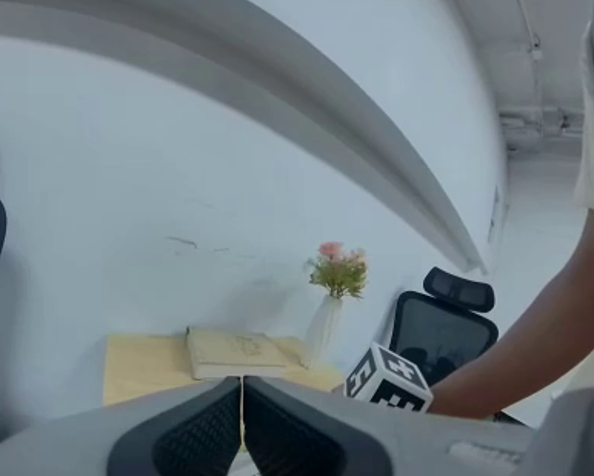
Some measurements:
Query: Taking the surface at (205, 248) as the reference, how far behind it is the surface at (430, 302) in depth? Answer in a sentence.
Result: The extra depth of the surface at (430, 302) over the surface at (205, 248) is 64.3 cm.
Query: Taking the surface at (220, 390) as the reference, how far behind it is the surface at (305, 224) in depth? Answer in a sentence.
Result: The extra depth of the surface at (305, 224) over the surface at (220, 390) is 66.1 cm.
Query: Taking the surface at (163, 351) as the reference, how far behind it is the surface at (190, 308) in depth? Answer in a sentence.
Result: The extra depth of the surface at (190, 308) over the surface at (163, 351) is 10.2 cm.
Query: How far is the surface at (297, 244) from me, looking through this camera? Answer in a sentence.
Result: The distance from the camera to the surface at (297, 244) is 73.2 cm.
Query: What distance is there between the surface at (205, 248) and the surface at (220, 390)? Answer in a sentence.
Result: The real-world distance between the surface at (205, 248) and the surface at (220, 390) is approximately 50.8 cm.
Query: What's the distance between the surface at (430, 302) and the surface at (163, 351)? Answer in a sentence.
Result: The direct distance between the surface at (430, 302) and the surface at (163, 351) works out to 127.8 cm.
